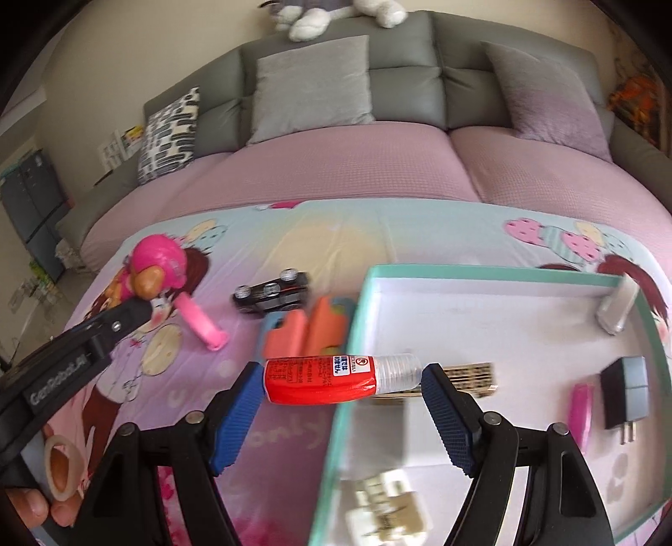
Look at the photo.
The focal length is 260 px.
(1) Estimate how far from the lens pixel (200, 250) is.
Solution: 0.32 m
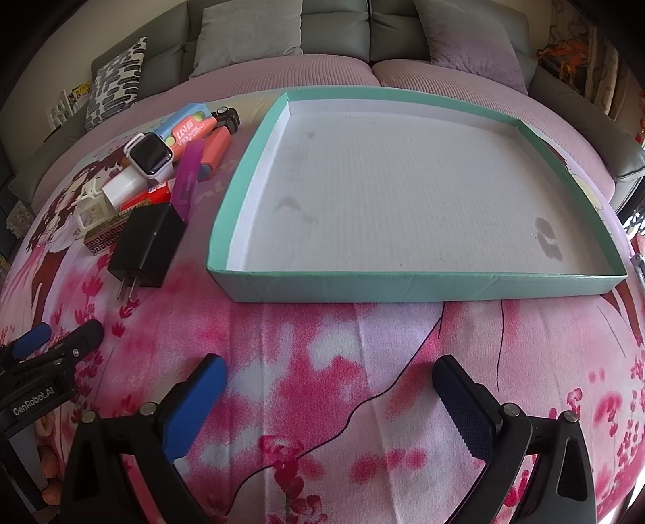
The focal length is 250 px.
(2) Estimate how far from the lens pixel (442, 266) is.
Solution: 0.13 m
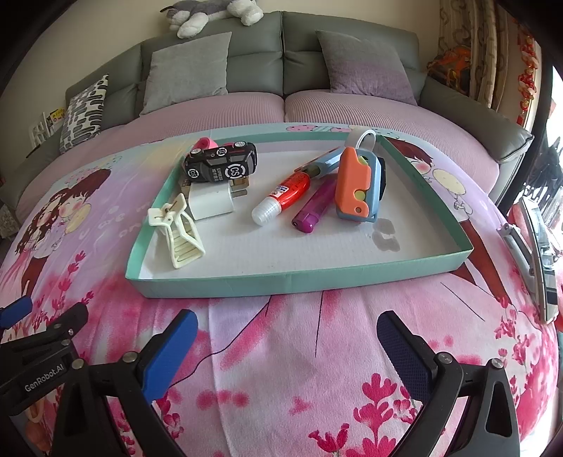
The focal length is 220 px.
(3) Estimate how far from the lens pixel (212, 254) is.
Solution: 0.18 m
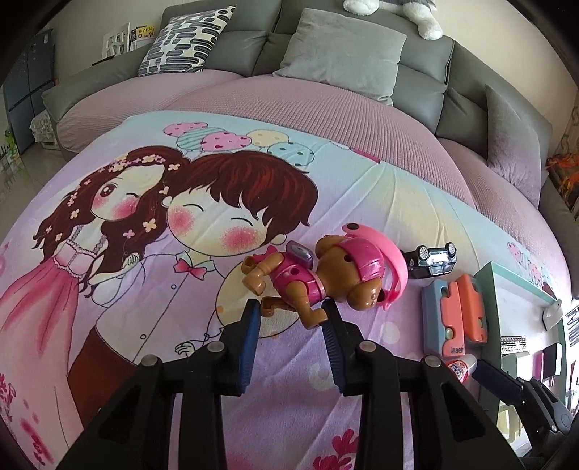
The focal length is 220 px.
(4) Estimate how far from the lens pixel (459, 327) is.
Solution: 0.14 m
